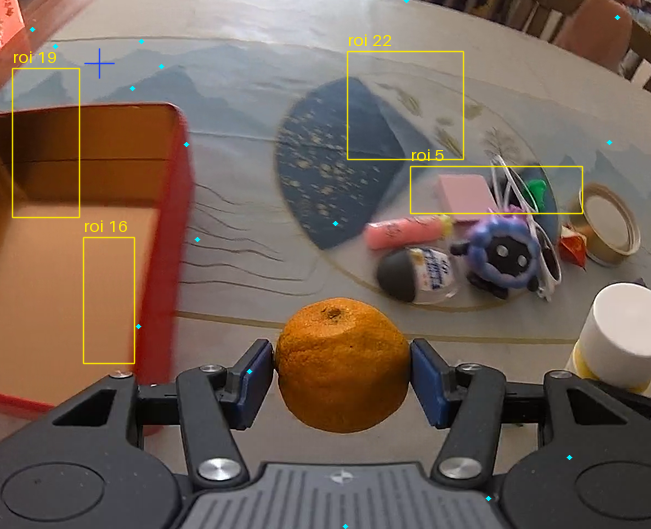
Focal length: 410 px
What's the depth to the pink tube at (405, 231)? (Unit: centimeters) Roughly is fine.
Approximately 26 cm
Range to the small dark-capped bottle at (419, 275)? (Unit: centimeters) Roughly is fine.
Approximately 25 cm
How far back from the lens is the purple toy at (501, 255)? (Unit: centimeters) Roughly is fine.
Approximately 23 cm
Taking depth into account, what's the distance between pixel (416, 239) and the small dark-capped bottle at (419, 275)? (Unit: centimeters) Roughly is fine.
Approximately 3 cm
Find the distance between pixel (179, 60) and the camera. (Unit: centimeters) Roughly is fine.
Approximately 35 cm
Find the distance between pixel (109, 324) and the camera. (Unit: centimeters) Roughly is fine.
Approximately 22 cm
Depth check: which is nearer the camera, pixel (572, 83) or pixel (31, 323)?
Pixel (31, 323)
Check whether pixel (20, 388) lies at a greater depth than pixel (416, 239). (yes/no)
No
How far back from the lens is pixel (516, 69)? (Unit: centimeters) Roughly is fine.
Approximately 43 cm
